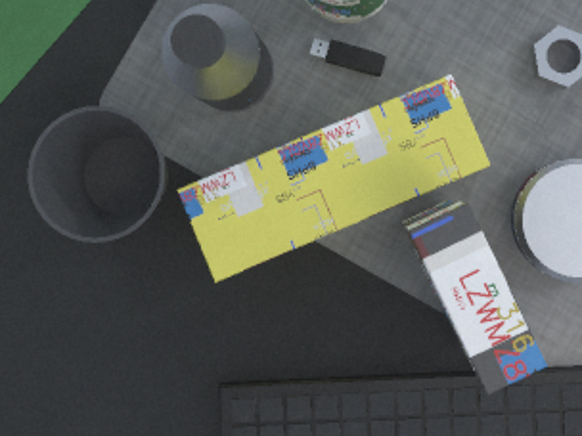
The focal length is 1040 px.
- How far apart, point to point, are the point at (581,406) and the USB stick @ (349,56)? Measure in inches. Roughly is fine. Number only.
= 12
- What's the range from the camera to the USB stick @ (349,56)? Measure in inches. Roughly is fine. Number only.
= 29
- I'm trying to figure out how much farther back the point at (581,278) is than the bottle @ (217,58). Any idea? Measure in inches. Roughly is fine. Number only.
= 4
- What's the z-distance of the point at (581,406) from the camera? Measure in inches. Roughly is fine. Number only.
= 28
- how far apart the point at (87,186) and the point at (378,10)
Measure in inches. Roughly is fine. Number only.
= 10
